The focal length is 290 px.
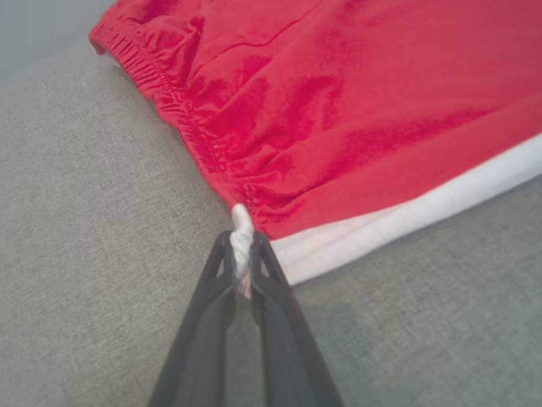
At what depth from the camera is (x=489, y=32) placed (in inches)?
6.68

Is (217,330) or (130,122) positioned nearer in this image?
(217,330)

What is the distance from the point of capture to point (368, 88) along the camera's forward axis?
0.155 metres

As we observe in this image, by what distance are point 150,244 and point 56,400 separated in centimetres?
7.1

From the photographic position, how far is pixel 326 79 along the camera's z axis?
6.00 inches

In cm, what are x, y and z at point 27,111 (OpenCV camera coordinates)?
(-16.4, -6.3, 18.2)

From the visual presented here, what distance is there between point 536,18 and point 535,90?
0.061 metres

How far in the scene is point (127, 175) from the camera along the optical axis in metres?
0.147

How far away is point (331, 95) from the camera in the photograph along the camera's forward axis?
0.151m

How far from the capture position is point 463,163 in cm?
13.1

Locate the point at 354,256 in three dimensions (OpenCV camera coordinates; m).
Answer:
(0.034, 0.022, 0.121)

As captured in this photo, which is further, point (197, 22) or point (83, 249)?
point (197, 22)

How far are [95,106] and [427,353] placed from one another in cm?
21.7

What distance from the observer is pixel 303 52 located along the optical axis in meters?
0.152

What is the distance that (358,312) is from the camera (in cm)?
11.5

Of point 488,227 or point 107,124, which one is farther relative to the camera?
point 107,124

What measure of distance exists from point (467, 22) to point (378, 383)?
0.648 feet
